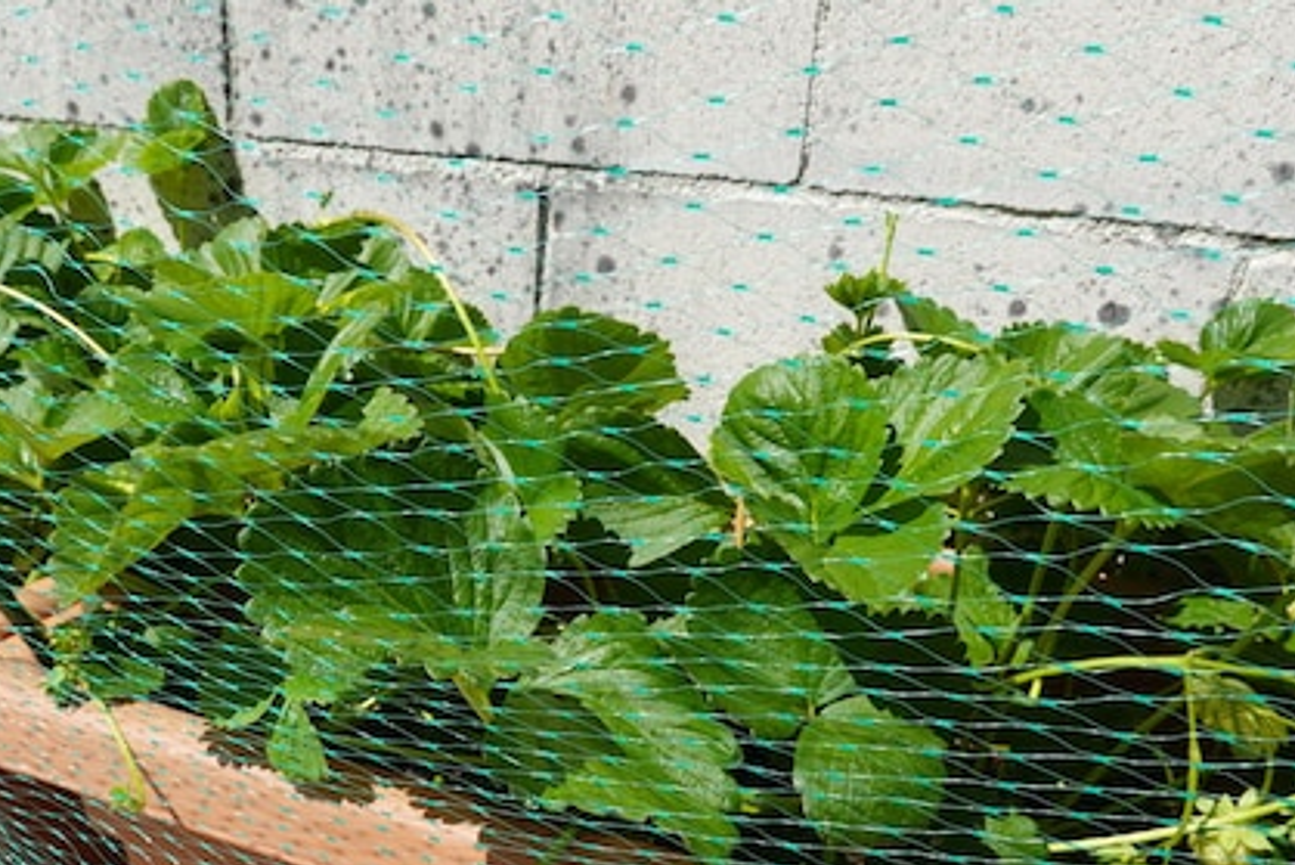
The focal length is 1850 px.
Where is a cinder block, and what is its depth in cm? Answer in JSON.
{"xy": [813, 240], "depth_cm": 98.3}
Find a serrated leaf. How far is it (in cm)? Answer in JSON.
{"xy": [398, 565], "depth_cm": 73.3}
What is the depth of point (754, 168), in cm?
98.5
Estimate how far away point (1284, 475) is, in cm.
66.9
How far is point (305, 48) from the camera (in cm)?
109.6
